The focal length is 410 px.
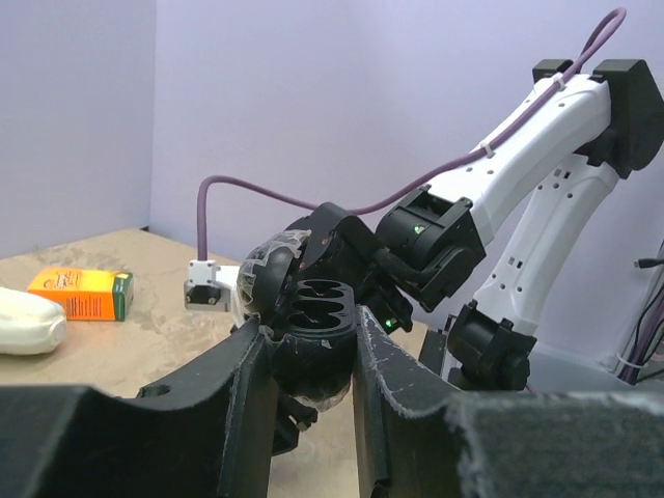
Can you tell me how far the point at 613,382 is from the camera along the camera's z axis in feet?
2.164

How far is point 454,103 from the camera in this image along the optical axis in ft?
2.238

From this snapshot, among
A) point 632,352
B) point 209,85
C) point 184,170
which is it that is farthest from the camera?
point 184,170

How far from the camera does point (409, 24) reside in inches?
26.63

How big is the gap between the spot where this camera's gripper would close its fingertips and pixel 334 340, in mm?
35

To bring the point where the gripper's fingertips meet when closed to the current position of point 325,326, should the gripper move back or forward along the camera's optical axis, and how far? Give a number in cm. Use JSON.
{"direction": "back", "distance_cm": 2.3}

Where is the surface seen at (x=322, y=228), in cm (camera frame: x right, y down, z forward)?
(-1.1, -1.6, 27.7)

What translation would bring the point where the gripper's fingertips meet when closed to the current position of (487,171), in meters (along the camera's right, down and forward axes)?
(0.134, -0.093, 0.194)

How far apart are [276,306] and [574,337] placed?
756 millimetres

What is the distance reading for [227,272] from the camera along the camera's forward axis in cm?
33.7

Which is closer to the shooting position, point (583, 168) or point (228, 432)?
point (228, 432)

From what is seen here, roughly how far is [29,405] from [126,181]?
969 mm

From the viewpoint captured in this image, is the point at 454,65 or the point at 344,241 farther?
the point at 454,65

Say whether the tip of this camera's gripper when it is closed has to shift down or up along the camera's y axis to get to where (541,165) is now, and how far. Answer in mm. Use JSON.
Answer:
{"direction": "up", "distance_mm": 102}

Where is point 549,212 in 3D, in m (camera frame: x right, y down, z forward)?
(0.223, -0.042, 0.424)

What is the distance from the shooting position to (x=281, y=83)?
780mm

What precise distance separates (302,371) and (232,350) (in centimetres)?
2.3

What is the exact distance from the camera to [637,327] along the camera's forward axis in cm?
65.3

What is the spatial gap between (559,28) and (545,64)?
29.1 cm

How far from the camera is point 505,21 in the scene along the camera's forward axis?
628mm

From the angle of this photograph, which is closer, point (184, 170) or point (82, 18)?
point (82, 18)

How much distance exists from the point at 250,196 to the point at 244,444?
0.818m

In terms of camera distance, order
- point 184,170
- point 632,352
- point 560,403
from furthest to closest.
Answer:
point 184,170 → point 632,352 → point 560,403

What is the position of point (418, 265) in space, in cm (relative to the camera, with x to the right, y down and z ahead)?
(6.2, 1.0, 31.6)

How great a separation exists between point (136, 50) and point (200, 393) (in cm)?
94.2

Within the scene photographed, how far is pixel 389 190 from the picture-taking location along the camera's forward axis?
0.758 meters

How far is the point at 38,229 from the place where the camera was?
72.5cm
